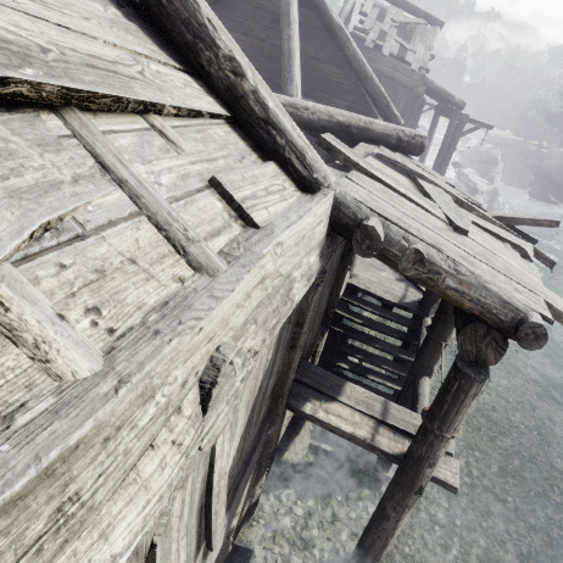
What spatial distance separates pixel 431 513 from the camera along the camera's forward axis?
7246mm

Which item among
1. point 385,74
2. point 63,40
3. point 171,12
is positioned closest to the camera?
point 63,40

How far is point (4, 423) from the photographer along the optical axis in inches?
44.8

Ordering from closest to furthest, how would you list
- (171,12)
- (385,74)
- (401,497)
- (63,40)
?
(63,40), (171,12), (401,497), (385,74)

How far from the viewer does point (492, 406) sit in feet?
34.4

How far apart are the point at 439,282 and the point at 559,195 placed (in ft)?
153

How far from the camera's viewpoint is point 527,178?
150ft

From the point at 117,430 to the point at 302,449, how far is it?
700 cm

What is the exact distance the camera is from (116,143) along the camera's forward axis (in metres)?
2.19

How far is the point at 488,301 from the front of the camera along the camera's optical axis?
12.3ft

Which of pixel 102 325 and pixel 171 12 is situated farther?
pixel 171 12

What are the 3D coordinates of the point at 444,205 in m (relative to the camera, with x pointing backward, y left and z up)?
(-5.14, -2.19, 1.01)

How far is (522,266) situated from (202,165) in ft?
13.7

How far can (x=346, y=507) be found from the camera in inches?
273

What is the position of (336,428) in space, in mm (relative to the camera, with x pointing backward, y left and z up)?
(-5192, -777, -2040)

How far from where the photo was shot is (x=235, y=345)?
2156 mm

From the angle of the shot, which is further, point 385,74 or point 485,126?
point 385,74

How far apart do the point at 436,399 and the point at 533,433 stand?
7925 mm

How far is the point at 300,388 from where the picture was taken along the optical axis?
563 cm

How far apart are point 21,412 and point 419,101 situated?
2146cm

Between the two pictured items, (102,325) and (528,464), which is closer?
(102,325)

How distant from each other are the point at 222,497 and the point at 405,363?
6.39 meters

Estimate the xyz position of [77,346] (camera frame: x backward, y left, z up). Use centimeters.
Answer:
(-138, 69, -23)
